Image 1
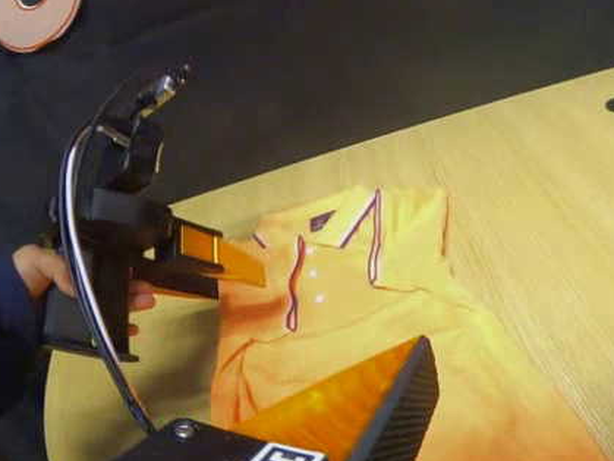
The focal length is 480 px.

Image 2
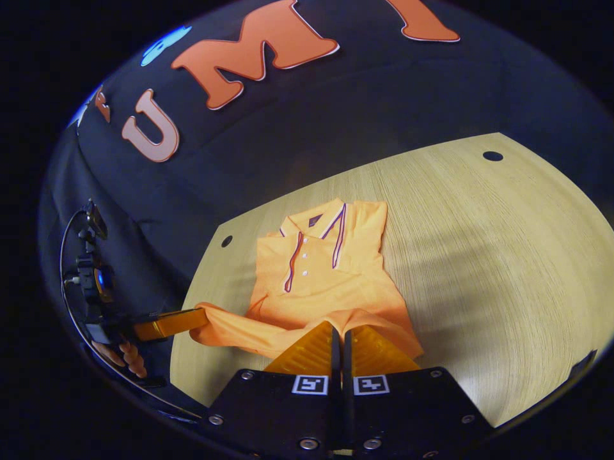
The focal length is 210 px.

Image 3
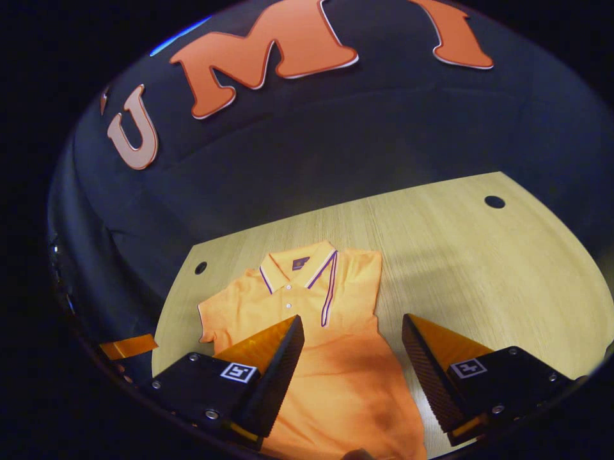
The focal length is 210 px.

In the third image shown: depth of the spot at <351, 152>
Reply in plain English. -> Depth: 0.417 meters.
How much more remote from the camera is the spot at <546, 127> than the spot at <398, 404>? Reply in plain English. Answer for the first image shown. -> About 0.462 meters further away.
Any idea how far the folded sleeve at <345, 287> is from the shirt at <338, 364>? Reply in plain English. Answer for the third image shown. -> My estimate is 0.134 meters.
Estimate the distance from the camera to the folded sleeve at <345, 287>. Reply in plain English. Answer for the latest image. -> About 0.301 meters from the camera.
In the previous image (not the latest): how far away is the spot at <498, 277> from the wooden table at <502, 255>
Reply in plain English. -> My estimate is 0.040 meters.
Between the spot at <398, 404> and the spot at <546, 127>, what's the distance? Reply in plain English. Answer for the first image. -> Around 0.598 meters, point to point.
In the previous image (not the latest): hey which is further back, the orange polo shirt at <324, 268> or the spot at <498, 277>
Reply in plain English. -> I think the orange polo shirt at <324, 268>.
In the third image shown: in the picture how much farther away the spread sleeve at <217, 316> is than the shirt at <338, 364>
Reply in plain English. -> Roughly 0.150 meters.
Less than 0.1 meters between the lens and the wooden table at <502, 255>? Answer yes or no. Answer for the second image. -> No
